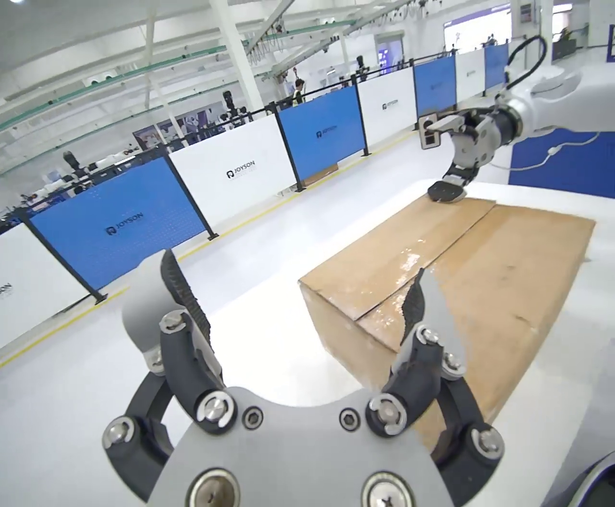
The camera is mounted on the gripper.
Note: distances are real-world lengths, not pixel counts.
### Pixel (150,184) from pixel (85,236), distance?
2.7ft

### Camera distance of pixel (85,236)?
7.3ft

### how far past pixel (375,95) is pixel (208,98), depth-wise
8.6ft

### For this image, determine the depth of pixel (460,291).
0.8ft

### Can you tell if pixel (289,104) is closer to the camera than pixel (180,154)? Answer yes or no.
no

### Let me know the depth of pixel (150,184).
7.9ft

